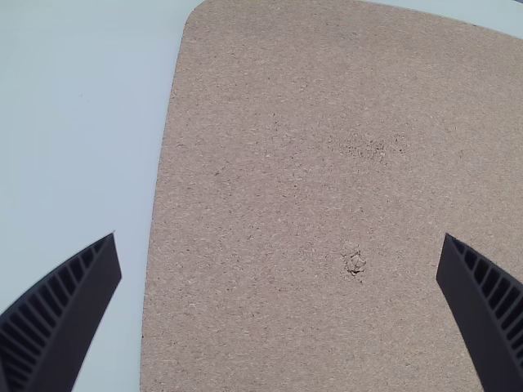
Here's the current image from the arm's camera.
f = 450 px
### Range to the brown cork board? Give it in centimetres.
26.9 centimeters

